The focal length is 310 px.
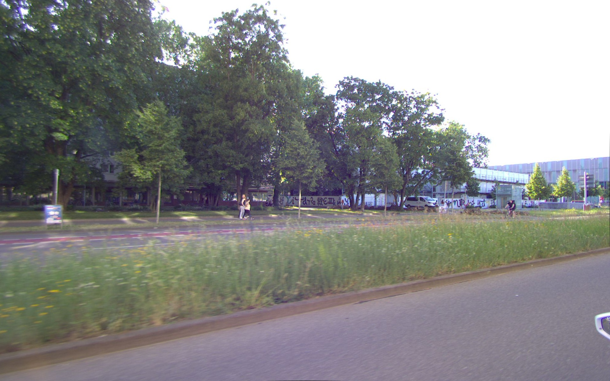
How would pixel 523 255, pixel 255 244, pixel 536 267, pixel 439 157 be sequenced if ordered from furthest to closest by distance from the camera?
1. pixel 439 157
2. pixel 523 255
3. pixel 536 267
4. pixel 255 244

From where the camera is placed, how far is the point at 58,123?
17899mm

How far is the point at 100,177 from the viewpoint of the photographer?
24348 mm

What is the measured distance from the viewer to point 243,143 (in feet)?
82.7

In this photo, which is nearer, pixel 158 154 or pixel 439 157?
pixel 158 154

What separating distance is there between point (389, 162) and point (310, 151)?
880 centimetres

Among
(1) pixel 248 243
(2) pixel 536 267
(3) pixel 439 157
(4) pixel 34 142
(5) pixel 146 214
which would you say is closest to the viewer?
(1) pixel 248 243

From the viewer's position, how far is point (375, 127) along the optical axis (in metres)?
32.5

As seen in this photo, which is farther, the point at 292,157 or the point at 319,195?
the point at 319,195

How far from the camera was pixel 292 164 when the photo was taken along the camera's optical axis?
2288 centimetres

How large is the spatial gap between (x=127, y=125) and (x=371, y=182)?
64.4 feet

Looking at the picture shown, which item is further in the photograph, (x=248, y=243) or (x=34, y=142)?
(x=34, y=142)

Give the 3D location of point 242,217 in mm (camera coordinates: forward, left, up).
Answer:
(23405, 4813, -1763)

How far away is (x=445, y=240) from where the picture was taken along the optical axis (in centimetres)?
615

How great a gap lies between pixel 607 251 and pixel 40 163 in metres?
29.4

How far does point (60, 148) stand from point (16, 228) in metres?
8.81

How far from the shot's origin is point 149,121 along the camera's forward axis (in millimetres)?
17963

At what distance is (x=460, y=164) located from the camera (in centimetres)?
3231

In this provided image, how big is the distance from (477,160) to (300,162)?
71758mm

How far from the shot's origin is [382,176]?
29125 millimetres

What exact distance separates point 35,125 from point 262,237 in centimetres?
1804

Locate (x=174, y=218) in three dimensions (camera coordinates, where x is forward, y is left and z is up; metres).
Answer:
(21.45, 9.13, -1.70)

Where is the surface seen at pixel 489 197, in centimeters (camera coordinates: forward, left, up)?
(6960, -4057, -99)
